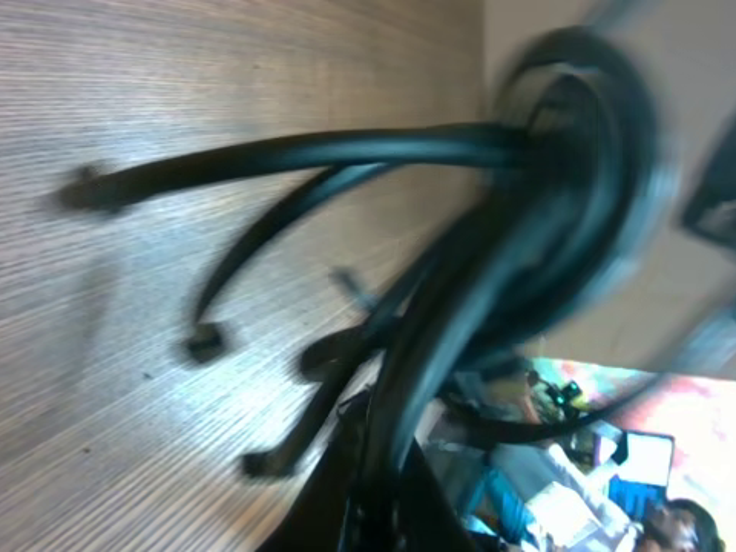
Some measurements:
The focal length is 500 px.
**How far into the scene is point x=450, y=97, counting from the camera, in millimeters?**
around 666 mm

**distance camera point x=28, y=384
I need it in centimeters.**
around 23.0 cm

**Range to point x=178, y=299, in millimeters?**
around 302 mm

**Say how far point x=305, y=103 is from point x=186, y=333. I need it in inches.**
around 8.0 in

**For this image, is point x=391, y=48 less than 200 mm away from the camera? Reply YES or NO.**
NO

